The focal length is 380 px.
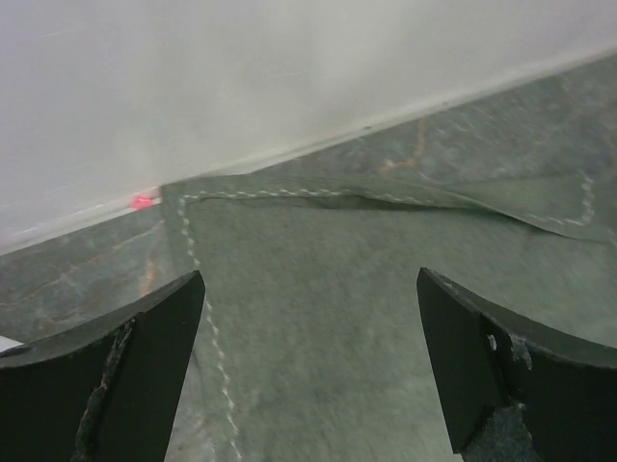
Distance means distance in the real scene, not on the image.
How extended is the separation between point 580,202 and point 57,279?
56.5 centimetres

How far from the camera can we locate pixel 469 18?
336 millimetres

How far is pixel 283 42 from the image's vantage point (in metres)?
0.28

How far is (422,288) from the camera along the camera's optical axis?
0.14 m

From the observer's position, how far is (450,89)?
0.45 m

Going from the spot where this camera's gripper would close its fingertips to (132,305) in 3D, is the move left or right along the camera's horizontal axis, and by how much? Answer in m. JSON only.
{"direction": "left", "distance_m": 0.051}

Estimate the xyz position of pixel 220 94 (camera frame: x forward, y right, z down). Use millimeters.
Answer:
(298, -74, -109)

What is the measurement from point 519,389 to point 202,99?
0.29 meters

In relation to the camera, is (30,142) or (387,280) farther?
(387,280)

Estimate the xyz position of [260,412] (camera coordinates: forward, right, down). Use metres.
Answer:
(0.341, -0.048, 0.163)

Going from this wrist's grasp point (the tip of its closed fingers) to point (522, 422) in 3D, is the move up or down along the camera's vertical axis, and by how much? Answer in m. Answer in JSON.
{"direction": "down", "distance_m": 0.020}

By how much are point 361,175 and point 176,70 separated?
0.22 metres

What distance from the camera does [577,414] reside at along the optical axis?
60 mm

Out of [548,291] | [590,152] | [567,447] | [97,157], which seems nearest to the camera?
[567,447]

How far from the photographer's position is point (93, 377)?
0.08m

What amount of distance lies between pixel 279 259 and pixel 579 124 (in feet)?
1.34

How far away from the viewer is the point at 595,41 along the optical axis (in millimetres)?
481

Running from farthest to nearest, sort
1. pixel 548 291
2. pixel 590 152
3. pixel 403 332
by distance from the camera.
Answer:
pixel 590 152
pixel 548 291
pixel 403 332

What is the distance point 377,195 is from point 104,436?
36.2 centimetres

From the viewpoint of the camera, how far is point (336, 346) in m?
0.36

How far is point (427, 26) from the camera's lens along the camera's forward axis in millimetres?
323

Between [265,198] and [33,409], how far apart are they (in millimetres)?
347

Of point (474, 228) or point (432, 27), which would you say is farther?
point (474, 228)

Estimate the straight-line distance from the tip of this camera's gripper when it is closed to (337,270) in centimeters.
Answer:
23.8

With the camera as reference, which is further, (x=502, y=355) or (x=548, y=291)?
(x=548, y=291)

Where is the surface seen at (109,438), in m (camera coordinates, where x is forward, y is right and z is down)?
(0.082, -0.045, 0.045)

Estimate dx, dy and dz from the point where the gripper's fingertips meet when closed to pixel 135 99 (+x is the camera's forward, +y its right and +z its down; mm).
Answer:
(119, -126, -114)
